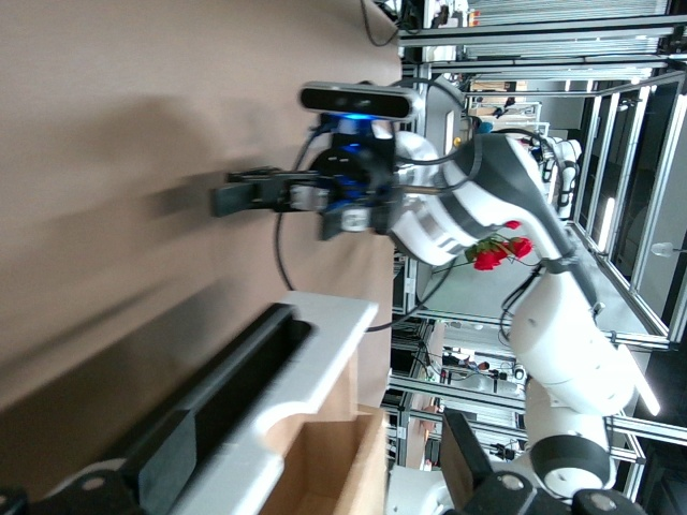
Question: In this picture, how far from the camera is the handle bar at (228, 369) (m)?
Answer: I'd say 0.233 m.

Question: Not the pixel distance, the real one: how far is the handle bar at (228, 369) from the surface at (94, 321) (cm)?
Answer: About 14.7 cm.

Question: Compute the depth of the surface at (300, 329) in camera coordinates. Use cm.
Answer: It's roughly 31.1 cm from the lens.

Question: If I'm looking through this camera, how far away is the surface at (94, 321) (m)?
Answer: The camera is 0.311 m from the surface at (94, 321).

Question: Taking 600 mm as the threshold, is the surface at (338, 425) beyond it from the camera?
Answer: no

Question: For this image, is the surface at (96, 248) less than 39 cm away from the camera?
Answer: yes

